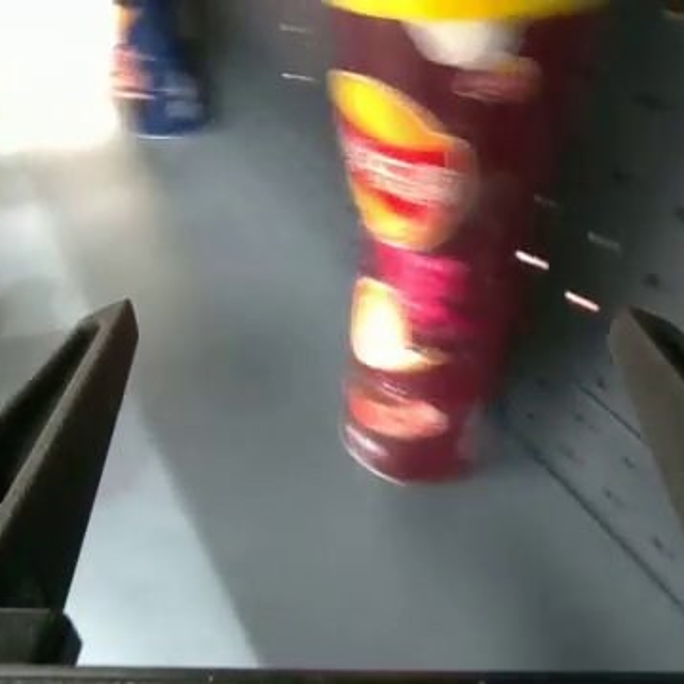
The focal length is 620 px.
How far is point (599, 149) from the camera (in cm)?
21.9
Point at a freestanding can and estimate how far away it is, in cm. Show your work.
Location: (156, 88)
Edge pixels: (113, 68), (196, 68)
Size in the image = 196 − 113 = 83 px
Physical size ≈ 6.3 cm
Distance = focal length × physical size / size in the image = 620 × 6.3 / 83 = 47.1 cm
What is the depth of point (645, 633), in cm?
25.4
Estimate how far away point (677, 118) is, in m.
0.19
